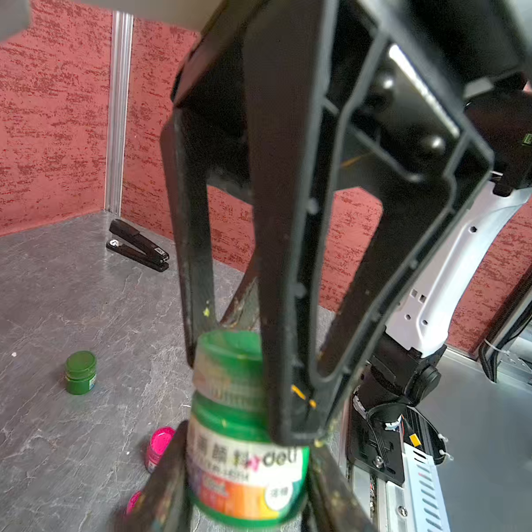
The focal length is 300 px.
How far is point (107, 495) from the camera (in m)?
0.289
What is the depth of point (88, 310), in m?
0.494
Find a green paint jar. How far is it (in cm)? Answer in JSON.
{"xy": [80, 364], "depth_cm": 36.2}
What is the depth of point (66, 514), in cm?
26.9
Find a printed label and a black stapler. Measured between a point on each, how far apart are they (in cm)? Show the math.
Printed label: pixel (246, 477), depth ≈ 6.5 cm
Black stapler: pixel (148, 256), depth ≈ 64.8 cm
Offset in the image plane ≈ 21.7 cm
Depth offset = 64.8 − 6.5 = 58.3 cm
Total distance = √(offset in the image plane² + depth offset²) = √(21.7² + 58.3²) = 62.2 cm
